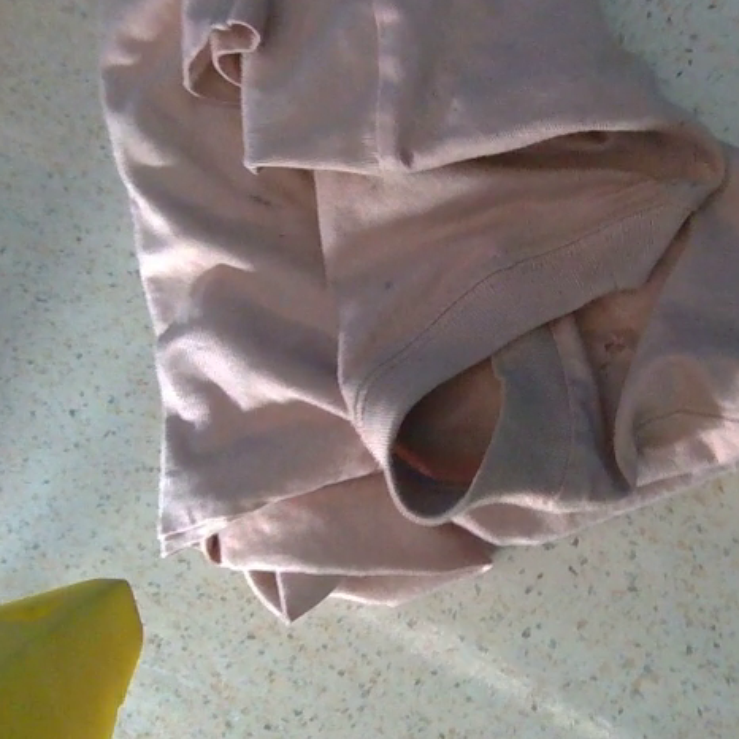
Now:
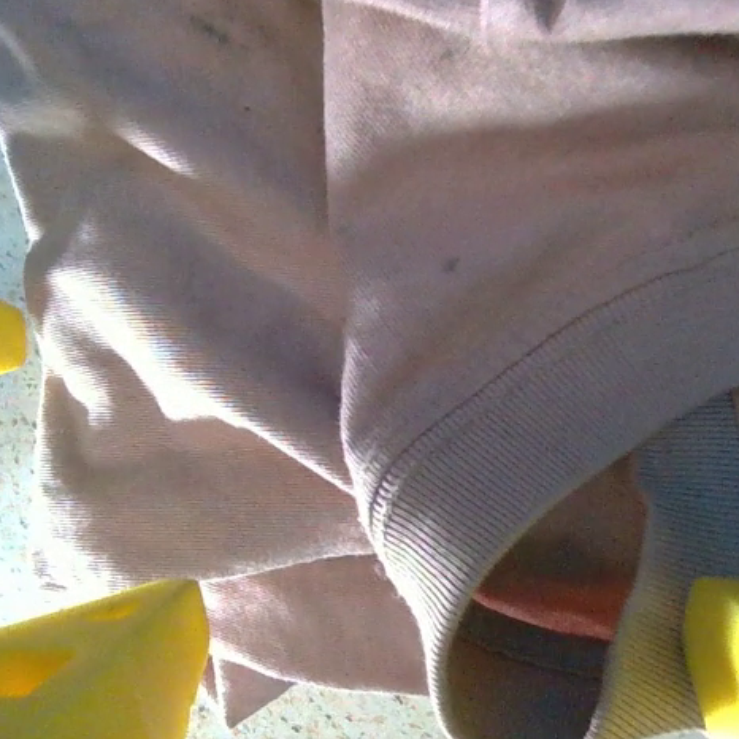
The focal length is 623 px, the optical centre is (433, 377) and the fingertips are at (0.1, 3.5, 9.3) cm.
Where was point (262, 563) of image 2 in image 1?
[304, 483]
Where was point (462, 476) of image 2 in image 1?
[399, 380]
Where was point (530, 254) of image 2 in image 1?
[428, 275]
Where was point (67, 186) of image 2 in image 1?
[182, 294]
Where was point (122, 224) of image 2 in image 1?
[215, 304]
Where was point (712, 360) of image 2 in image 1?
[527, 309]
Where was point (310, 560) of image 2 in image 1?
[333, 481]
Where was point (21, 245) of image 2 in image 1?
[146, 347]
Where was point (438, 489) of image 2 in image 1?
[387, 387]
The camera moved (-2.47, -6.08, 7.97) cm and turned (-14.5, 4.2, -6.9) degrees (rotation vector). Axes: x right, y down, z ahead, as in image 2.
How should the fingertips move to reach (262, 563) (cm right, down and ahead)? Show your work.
Same point in image 1: (304, 483)
Lens distortion: small
With the camera's turn undone = (304, 483) rotated by (14.5, -4.2, 6.9) degrees = (254, 306)
Disparity in y = 306 − 563 = -257 px
Pixels from centre = 306 − 377 = -71 px
Depth = (focal length × move down − pixels from centre × move ahead) ÷ disparity = (623 × (-6.08) − (-71) × 7.97) ÷ (-257) = (-3787.84 − (-565.87)) ÷ (-257) = -3221.97 ÷ (-257) = 12.5 cm
Right of the camera = (x − centre x) × depth ÷ focal length = (262 − 433) × 12.5 ÷ 623 = -3.4 cm
Down from the camera = (y − centre y) × depth ÷ focal length = (563 − 377) × 12.5 ÷ 623 = 3.7 cm
Offset = (right, down, depth) − fingertips = (-3.4, 3.7, 12.5) − (0.1, 3.5, 9.3) = (-3.5, 0.2, 3.2) cm
Between the fingers? no
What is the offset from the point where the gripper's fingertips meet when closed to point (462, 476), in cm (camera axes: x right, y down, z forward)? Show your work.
Same point in image 1: (399, 380)
Lens distortion: small
With the camera's turn undone = (399, 380) rotated by (14.5, -4.2, 6.9) degrees = (361, 212)
Disparity in y = 212 − 476 = -264 px
Pixels from centre = 212 − 377 = -165 px
Depth = (focal length × move down − pixels from centre × move ahead) ÷ disparity = (623 × (-6.08) − (-165) × 7.97) ÷ (-264) = (-3787.84 − (-1315.05)) ÷ (-264) = -2472.79 ÷ (-264) = 9.4 cm
Right of the camera = (x − centre x) × depth ÷ focal length = (462 − 433) × 9.4 ÷ 623 = 0.4 cm
Down from the camera = (y − centre y) × depth ÷ focal length = (476 − 377) × 9.4 ÷ 623 = 1.5 cm
Offset = (right, down, depth) − fingertips = (0.4, 1.5, 9.4) − (0.1, 3.5, 9.3) = (0.3, -2.0, 0.1) cm
Between the fingers? maybe
